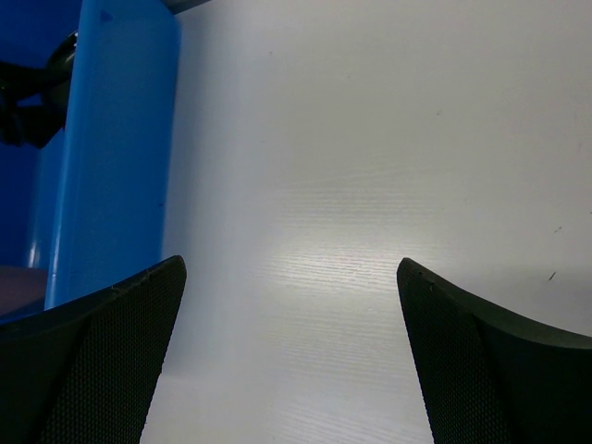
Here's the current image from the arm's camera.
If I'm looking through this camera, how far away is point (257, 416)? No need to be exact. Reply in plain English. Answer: Point (257, 416) lies at roughly 376 millimeters from the camera.
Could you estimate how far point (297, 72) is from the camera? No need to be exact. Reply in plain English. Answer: The scene depth at point (297, 72) is 409 millimeters.
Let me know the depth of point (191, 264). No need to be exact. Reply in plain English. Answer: The z-distance from the camera to point (191, 264) is 444 millimeters.
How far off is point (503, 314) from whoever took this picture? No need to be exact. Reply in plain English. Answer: Point (503, 314) appears at a camera distance of 87 millimeters.
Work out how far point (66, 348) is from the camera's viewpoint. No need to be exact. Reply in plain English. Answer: Judging by eye, point (66, 348) is 76 millimeters from the camera.
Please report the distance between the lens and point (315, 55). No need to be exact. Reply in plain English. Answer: The z-distance from the camera to point (315, 55) is 400 millimeters.
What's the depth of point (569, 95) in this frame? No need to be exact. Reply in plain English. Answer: From where the picture was taken, point (569, 95) is about 285 millimeters away.
